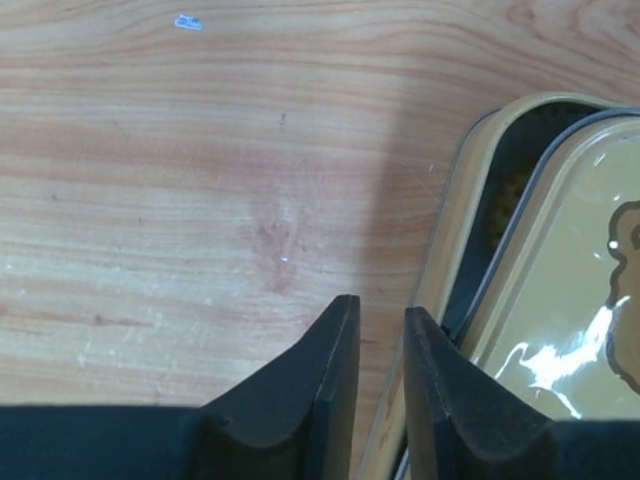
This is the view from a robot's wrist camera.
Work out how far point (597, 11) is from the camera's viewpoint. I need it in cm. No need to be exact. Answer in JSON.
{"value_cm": 19}
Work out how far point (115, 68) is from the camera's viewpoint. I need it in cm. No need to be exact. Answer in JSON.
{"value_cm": 21}
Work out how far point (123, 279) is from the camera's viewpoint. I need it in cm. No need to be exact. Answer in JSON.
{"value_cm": 22}
